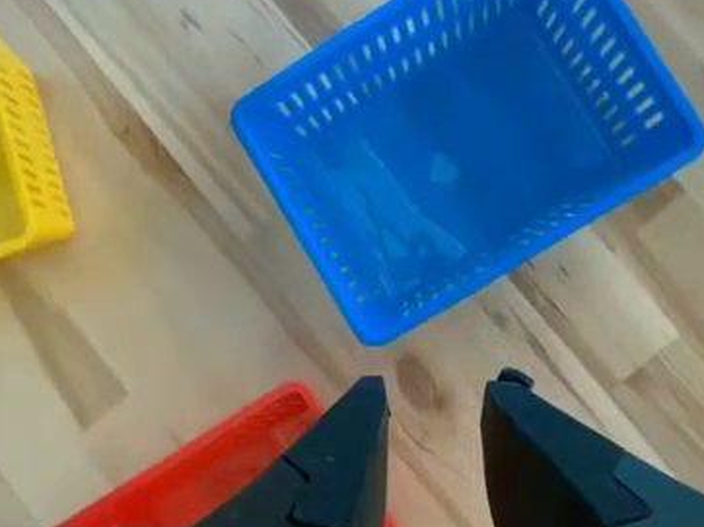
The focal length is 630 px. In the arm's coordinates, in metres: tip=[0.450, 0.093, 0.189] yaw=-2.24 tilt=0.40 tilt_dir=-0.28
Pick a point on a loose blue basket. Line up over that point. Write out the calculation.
Loose blue basket: pixel (467, 135)
Spot straight below the gripper: (465, 337)
Offset right in the image: about 0.001 m
Offset up in the image: about 0.094 m
Image right, in the arm's axes = (cos(yaw), sin(yaw)) = (cos(-2.24), sin(-2.24)) = (-0.620, -0.784)
Image up, in the arm's axes = (-sin(yaw), cos(yaw)) = (0.784, -0.620)
Move = offset right * image right + offset up * image up = 0.001 * (-0.620, -0.784) + 0.094 * (0.784, -0.620) = (0.073, -0.059) m
Goal = tip + move = (0.450, 0.093) + (0.073, -0.059) = (0.523, 0.034) m
Length of the move = sqrt(0.073^2 + (-0.059)^2) = 0.094 m
Lined up already (within 0.02 m)? 0.094 >= 0.02, so no
